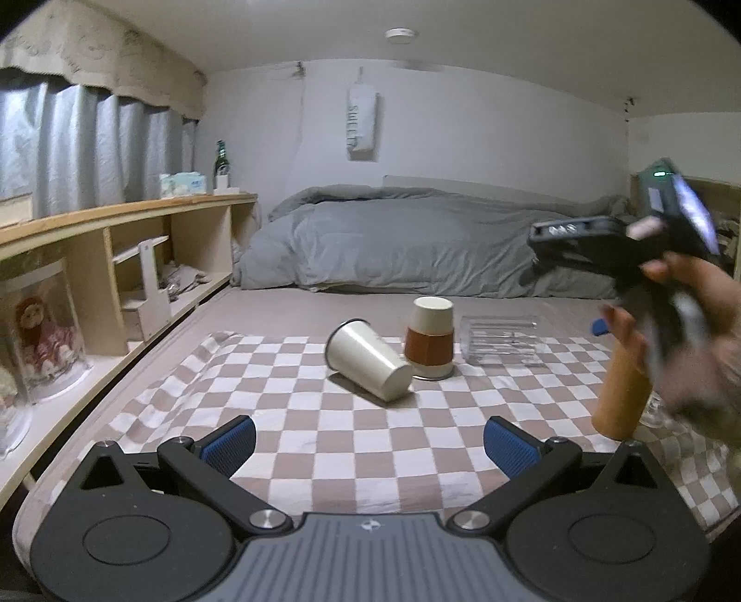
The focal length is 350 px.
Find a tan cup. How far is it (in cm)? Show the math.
Location: (428, 348)
Opposite edges: (406, 337), (452, 338)
Size in the image = √((452 − 406)² + (338 − 337)²) = 46 px
Actual size ≈ 6.7 cm
Distance = focal length × actual size / size in the image = 350 × 6.7 / 46 = 51.0 cm
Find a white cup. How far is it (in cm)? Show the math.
Location: (356, 352)
Opposite edges: (334, 331), (400, 396)
Size in the image = √((400 − 334)² + (396 − 331)²) = 93 px
Actual size ≈ 12.3 cm
Distance = focal length × actual size / size in the image = 350 × 12.3 / 93 = 46.3 cm
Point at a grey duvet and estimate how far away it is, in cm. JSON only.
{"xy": [425, 241], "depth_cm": 116.8}
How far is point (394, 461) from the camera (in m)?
0.334
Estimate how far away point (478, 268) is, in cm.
116.0
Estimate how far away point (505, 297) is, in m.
1.163
